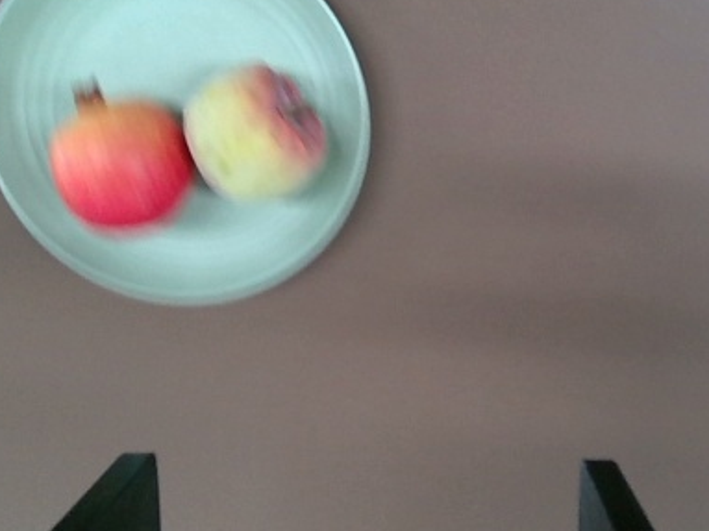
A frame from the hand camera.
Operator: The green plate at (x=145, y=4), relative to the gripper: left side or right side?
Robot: left
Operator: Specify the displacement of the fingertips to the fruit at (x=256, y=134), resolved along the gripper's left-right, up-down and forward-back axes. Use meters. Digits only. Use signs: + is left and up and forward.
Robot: 0.076, 0.075, 0.230
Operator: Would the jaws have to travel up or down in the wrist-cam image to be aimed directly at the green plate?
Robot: up
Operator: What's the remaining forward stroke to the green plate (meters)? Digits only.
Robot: 0.280
